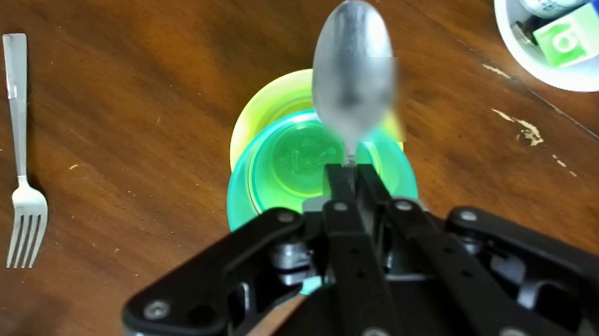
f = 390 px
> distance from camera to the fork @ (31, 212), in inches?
12.7
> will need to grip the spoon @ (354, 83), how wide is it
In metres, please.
0.034
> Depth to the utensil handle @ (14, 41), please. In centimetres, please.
30.8
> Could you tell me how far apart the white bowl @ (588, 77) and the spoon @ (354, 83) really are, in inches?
8.8
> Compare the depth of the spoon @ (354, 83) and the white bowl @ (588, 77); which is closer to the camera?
spoon
